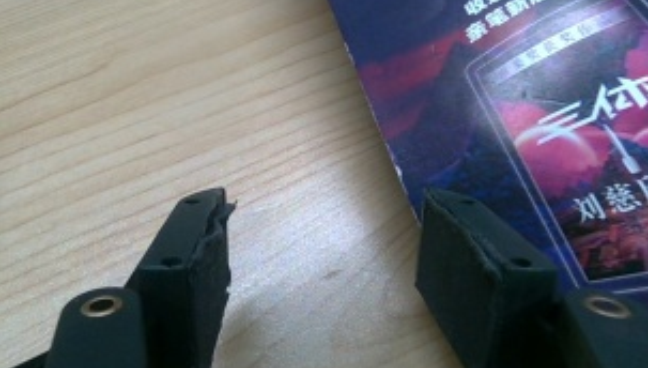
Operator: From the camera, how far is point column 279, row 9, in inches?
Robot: 7.4in
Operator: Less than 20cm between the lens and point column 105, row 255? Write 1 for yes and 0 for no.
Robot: 1
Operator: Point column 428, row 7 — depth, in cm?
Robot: 13.1cm
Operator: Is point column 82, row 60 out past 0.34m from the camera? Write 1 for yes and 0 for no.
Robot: 0
